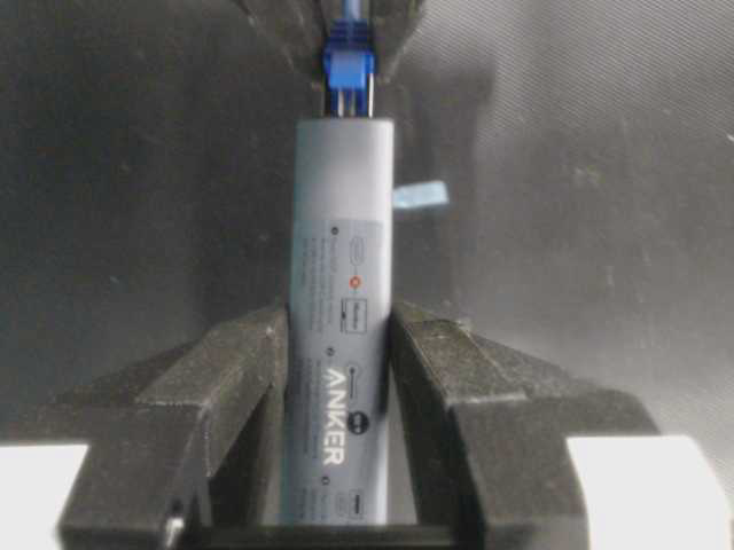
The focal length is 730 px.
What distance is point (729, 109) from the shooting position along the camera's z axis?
0.166 m

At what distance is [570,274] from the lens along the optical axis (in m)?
0.168

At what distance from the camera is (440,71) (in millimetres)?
168

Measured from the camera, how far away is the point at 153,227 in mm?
170

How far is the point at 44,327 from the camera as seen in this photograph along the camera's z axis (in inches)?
6.72

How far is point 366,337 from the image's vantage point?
0.147m

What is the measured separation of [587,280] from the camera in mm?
168

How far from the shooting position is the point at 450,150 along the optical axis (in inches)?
6.62

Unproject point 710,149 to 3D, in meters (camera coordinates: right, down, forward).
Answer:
(0.082, -0.028, 0.167)

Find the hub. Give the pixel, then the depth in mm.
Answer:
(342,344), 146 mm

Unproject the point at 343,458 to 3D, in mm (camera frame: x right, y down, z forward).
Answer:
(-2, 38, 145)

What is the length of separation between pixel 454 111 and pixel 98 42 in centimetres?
8.5

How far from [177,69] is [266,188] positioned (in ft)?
0.114

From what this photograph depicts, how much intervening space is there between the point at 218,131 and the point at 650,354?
0.112m
